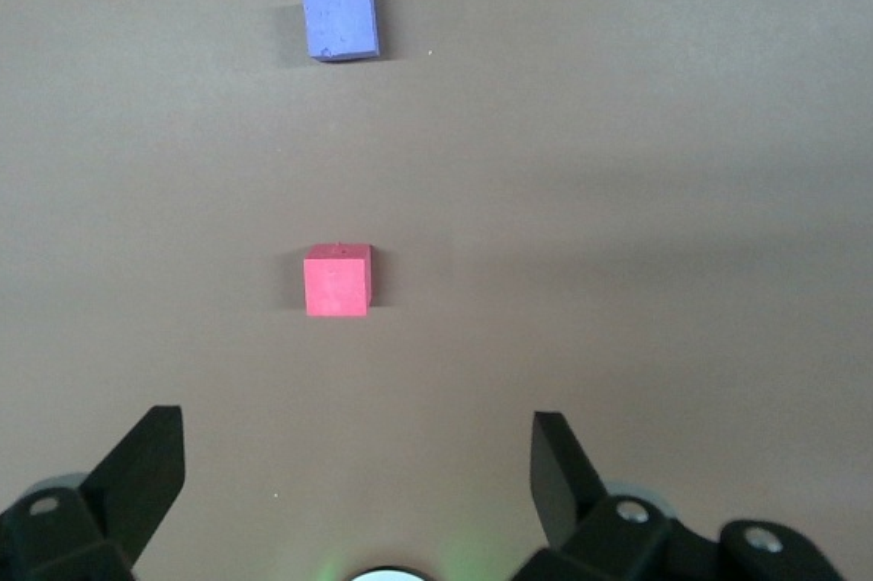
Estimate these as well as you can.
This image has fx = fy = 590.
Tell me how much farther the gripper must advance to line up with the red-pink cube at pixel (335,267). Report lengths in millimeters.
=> 414 millimeters
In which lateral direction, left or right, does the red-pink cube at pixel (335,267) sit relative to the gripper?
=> left
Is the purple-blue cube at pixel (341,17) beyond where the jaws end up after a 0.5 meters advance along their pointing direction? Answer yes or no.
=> no
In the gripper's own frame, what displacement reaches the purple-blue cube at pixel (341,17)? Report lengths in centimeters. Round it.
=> 4 centimeters to the left; 21 centimeters up; 39 centimeters forward
